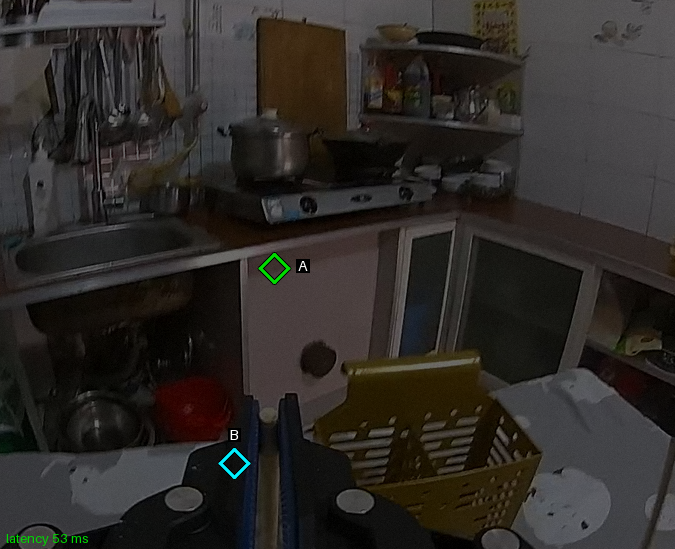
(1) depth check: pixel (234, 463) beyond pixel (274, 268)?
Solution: no
